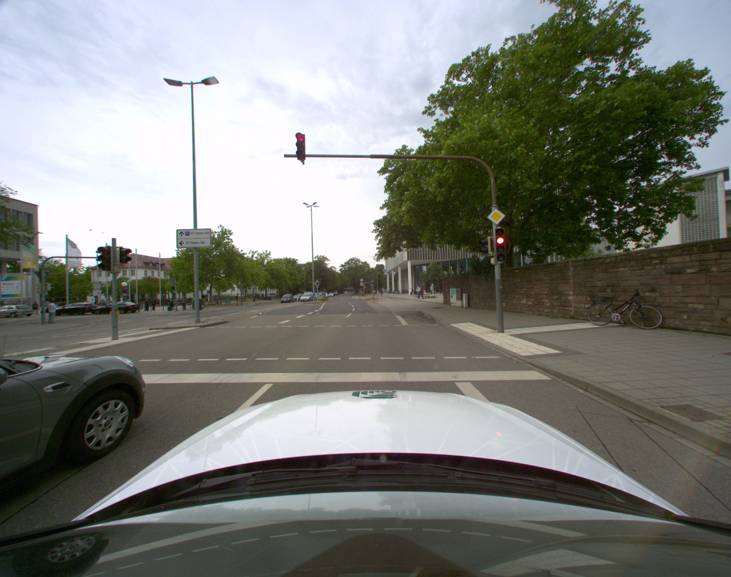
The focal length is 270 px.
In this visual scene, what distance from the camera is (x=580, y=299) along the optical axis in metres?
10.2

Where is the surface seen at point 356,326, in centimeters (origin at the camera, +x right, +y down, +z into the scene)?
(-58, 168, 1155)

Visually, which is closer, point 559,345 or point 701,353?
point 701,353

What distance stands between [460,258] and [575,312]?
5733 cm

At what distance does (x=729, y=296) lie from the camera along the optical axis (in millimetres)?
6323

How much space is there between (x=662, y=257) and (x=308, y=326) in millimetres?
11924

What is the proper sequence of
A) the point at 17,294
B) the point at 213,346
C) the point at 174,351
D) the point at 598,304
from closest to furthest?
the point at 174,351 < the point at 213,346 < the point at 598,304 < the point at 17,294

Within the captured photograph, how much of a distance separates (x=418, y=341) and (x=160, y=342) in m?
7.96

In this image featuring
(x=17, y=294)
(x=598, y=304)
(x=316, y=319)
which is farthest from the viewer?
(x=17, y=294)

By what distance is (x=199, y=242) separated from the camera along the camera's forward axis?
1368 centimetres

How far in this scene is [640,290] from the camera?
8.11 m

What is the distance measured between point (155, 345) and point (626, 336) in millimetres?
12816

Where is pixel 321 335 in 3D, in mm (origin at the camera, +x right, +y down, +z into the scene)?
(-1637, 1630, 9196)

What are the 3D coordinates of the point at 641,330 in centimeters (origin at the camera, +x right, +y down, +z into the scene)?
(736, 118, 743)

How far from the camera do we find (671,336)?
258 inches

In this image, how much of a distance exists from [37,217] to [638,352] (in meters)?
81.6

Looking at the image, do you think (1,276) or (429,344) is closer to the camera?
(429,344)

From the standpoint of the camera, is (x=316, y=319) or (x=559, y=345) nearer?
(x=559, y=345)

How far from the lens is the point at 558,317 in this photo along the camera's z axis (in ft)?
36.3

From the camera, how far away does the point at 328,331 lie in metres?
10.2

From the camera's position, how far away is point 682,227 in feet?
106

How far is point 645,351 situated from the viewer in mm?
5441

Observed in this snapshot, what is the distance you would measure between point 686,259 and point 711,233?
126ft
